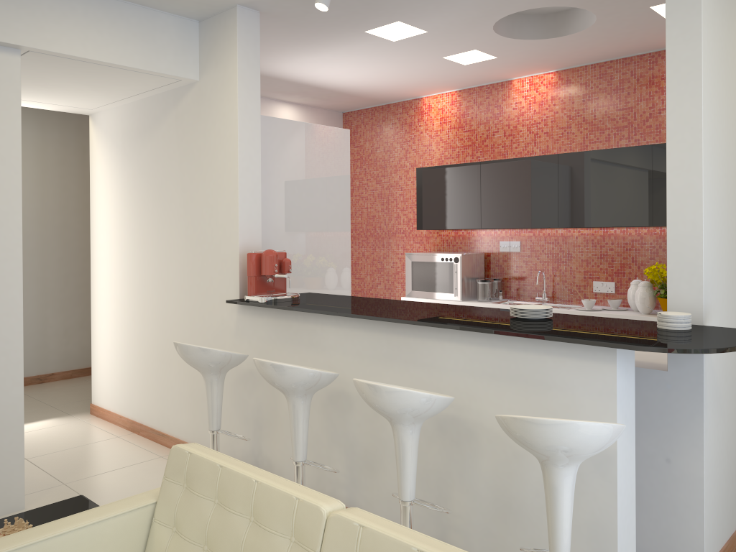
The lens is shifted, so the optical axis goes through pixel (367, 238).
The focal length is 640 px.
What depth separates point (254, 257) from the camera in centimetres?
410

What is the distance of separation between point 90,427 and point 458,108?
470 centimetres

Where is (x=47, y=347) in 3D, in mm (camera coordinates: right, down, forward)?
(-3627, 1233, 7191)

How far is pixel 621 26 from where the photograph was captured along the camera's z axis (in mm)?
4806

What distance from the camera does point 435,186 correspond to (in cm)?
660

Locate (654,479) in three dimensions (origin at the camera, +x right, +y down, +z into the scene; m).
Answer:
(1.37, 1.16, 3.05)

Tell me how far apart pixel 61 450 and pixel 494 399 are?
3637mm

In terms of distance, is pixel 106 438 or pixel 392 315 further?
pixel 106 438

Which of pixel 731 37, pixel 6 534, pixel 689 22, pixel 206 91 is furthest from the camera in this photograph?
pixel 206 91

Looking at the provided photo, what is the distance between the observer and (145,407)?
5.19m

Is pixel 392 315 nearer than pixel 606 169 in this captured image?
Yes

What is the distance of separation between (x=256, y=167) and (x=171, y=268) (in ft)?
3.77

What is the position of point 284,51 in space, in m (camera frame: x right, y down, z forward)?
(-0.71, -1.58, 5.38)

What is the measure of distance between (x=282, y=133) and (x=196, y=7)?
105 cm

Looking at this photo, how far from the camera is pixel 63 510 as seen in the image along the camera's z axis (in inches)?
111

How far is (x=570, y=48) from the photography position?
5.35 meters

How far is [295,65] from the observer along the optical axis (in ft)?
19.1

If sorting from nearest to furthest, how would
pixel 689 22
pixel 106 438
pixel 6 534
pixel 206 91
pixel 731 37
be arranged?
pixel 6 534
pixel 689 22
pixel 731 37
pixel 206 91
pixel 106 438

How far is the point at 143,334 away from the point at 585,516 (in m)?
3.77

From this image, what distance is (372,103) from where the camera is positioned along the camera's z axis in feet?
24.6

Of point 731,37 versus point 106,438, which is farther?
point 106,438

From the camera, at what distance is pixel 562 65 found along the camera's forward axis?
5875mm

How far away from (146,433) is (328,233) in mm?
2196
